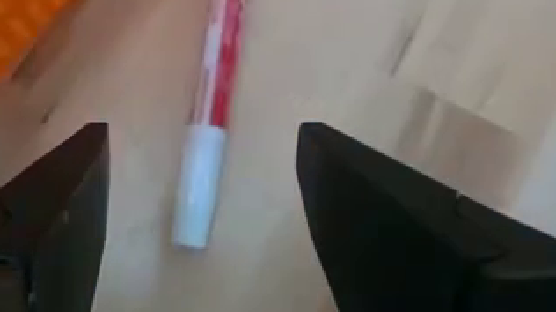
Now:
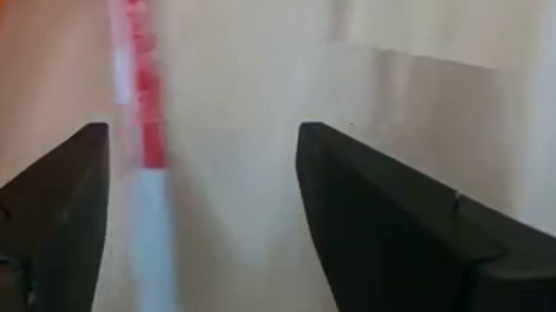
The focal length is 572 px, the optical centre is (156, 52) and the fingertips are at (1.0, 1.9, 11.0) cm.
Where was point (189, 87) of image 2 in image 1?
[256, 70]
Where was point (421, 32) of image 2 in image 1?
[462, 86]
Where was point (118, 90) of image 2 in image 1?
[206, 56]
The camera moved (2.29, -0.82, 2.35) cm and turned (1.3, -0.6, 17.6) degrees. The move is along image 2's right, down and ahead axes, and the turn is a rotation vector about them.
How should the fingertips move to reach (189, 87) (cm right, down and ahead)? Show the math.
In image 1: (256, 70)
Lens distortion: small
Corrected for the turn = (256, 70) rotated by (-1.3, 0.6, -17.6) degrees = (265, 51)
Shift in x = 265 - 189 = 76 px
Pixels from centre = 265 - 156 = 109 px
Depth = (focal length * move right - pixels from centre * move ahead) / shift = (572 * 2.29 - 109 * 2.35) / 76 = (1309.88 - 256.15) / 76 = 1053.73 / 76 = 13.9 cm
Right of the camera = (x - centre x) * depth / focal length = (189 - 156) * 13.9 / 572 = 0.8 cm
Down from the camera = (y - centre y) * depth / focal length = (87 - 52) * 13.9 / 572 = 0.9 cm
From the fingertips = (right, down, depth) - fingertips = (0.8, 0.9, 13.9) - (1.0, 1.9, 11.0) = (-0.2, -1.0, 2.9) cm
Between the fingers? no
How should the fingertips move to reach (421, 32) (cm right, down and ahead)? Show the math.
In image 1: (462, 86)
Lens distortion: small
Corrected for the turn = (462, 86) rotated by (-1.3, 0.6, -17.6) degrees = (467, 3)
Shift in x = 467 - 421 = 46 px
Pixels from centre = 467 - 156 = 311 px
Depth = (focal length * move right - pixels from centre * move ahead) / shift = (572 * 2.29 - 311 * 2.35) / 46 = (1309.88 - 730.85) / 46 = 579.03 / 46 = 12.6 cm
Right of the camera = (x - centre x) * depth / focal length = (421 - 156) * 12.6 / 572 = 5.8 cm
Down from the camera = (y - centre y) * depth / focal length = (32 - 52) * 12.6 / 572 = -0.4 cm
From the fingertips = (right, down, depth) - fingertips = (5.8, -0.4, 12.6) - (1.0, 1.9, 11.0) = (4.8, -2.3, 1.6) cm
Between the fingers? no
